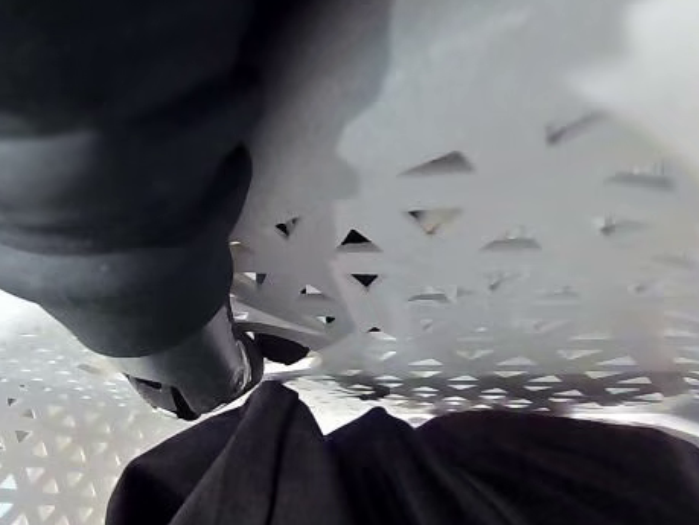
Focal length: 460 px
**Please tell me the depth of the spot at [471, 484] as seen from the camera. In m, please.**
The camera is 0.107 meters from the spot at [471, 484].

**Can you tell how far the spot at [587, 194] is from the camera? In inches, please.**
Somewhere near 2.7 inches.

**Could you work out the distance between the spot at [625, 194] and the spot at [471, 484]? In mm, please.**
I get 72 millimeters.

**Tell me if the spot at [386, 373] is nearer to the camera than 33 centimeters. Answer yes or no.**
Yes.

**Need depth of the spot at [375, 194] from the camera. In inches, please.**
Somewhere near 2.8 inches.

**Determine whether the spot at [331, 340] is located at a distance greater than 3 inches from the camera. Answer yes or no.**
Yes.

